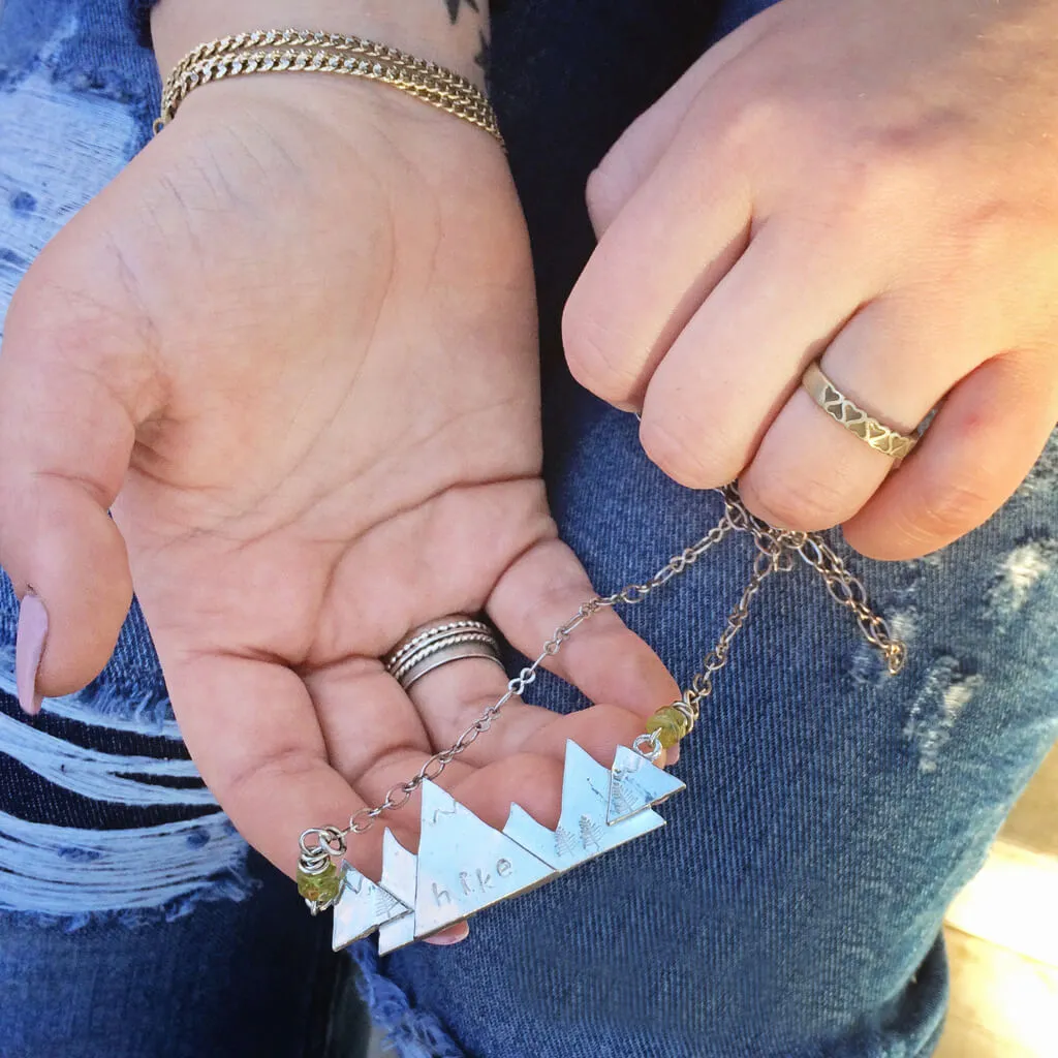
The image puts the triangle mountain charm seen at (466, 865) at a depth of 22.5 cm.
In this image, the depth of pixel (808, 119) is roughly 22.5 cm.
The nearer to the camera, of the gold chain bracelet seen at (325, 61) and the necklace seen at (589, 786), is the necklace.
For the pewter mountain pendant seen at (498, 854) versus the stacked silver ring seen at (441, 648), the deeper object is the stacked silver ring.
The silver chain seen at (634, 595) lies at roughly 26.9 cm from the camera.
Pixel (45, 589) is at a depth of 20.9 cm.
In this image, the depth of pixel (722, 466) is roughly 23.6 cm.
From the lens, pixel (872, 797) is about 26.1 cm away.
